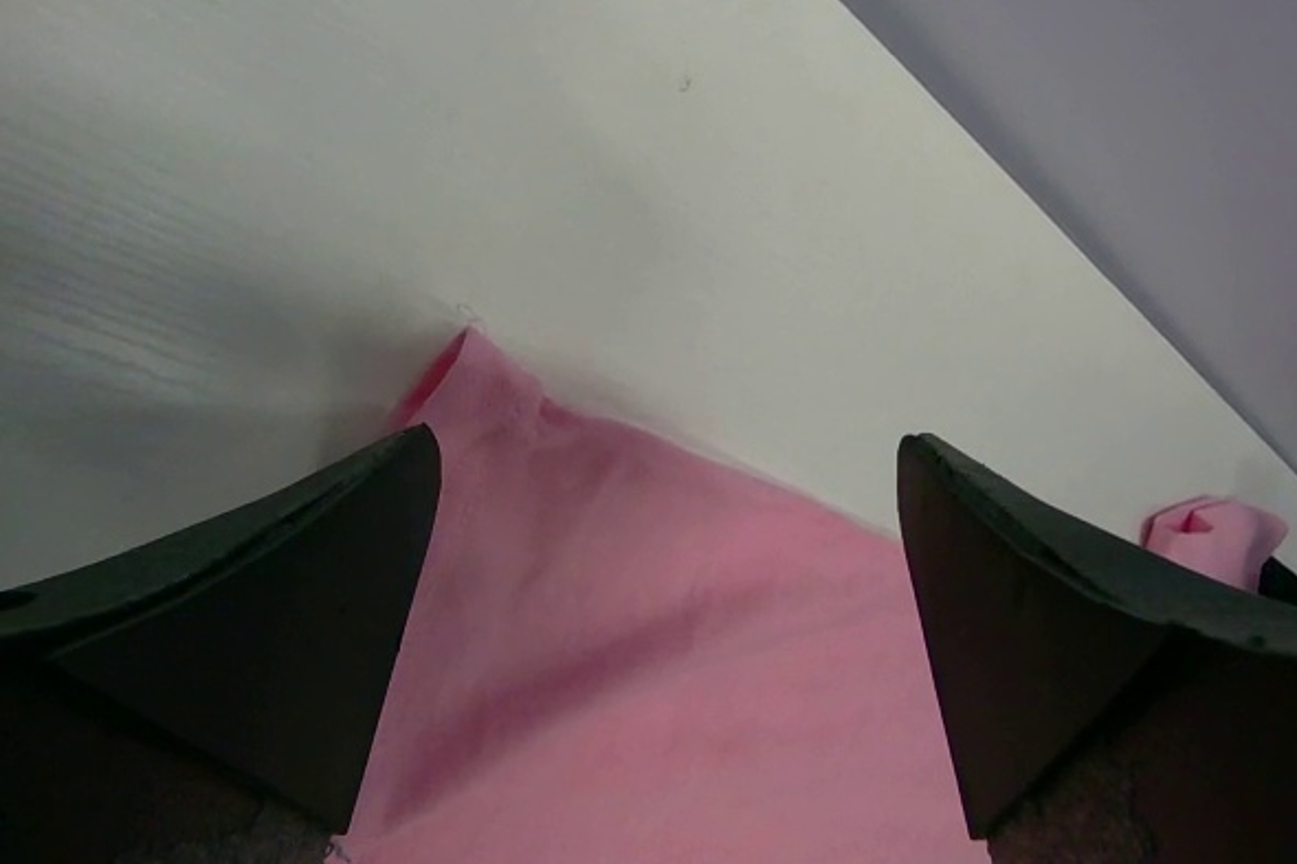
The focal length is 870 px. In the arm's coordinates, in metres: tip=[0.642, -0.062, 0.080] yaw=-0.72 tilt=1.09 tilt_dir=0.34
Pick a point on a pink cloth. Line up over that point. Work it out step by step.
Pink cloth: pixel (662, 665)
Where the gripper would land: (510, 423)
Offset right in the picture: about 0.047 m
Offset up in the picture: about -0.065 m
Picture right, in the arm's axes = (cos(yaw), sin(yaw)) = (cos(-0.72), sin(-0.72)) = (0.752, -0.659)
Picture up, in the arm's axes = (-sin(yaw), cos(yaw)) = (0.659, 0.752)
Move = offset right * picture right + offset up * picture up = 0.047 * (0.752, -0.659) + (-0.065) * (0.659, 0.752) = (-0.007, -0.080) m
Goal = tip + move = (0.642, -0.062) + (-0.007, -0.080) = (0.635, -0.142) m
Length of the move = sqrt((-0.007)^2 + (-0.080)^2) = 0.080 m
Lined up to begin with (within 0.02 m)? 0.080 >= 0.02, so no
